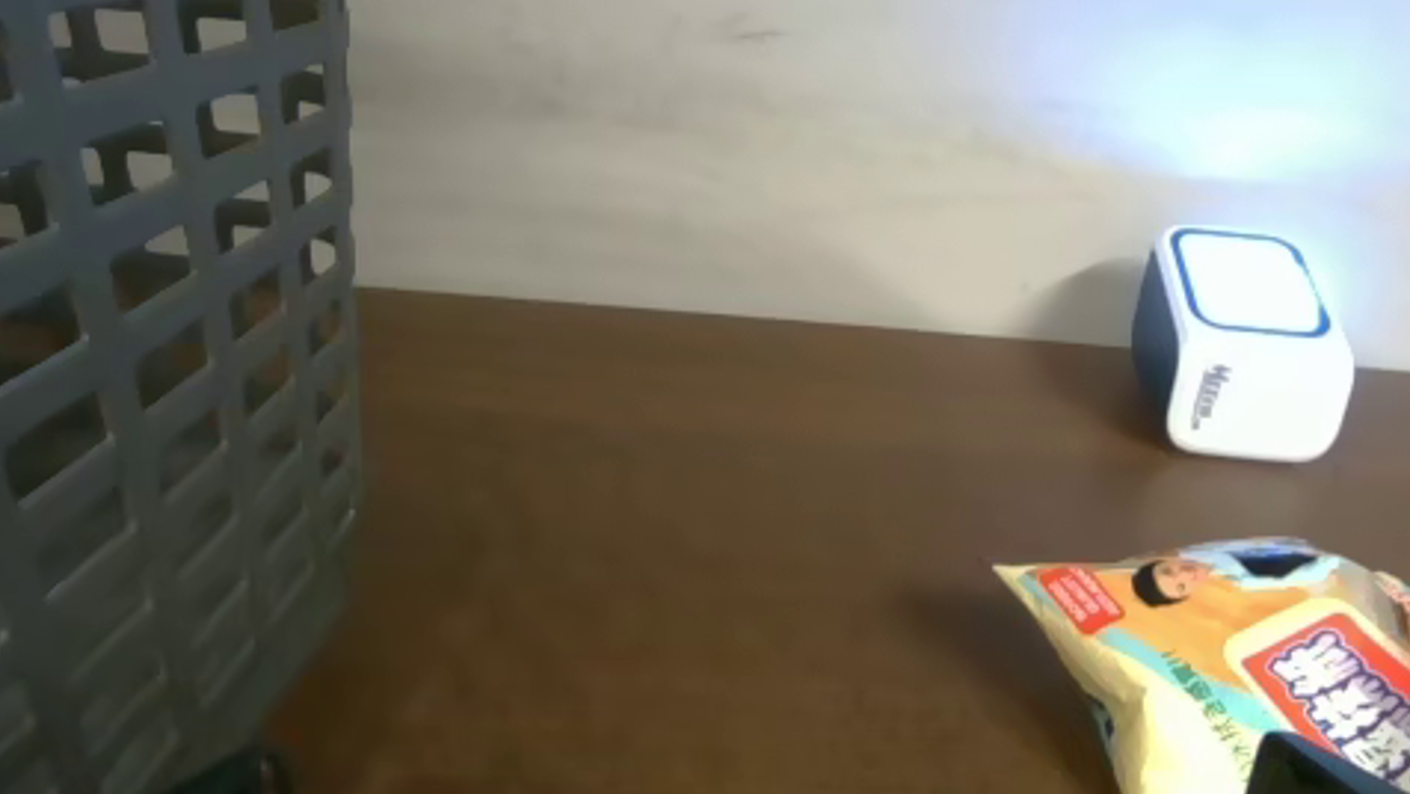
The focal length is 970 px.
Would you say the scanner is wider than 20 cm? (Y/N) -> N
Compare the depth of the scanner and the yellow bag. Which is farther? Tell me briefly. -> The scanner, by depth.
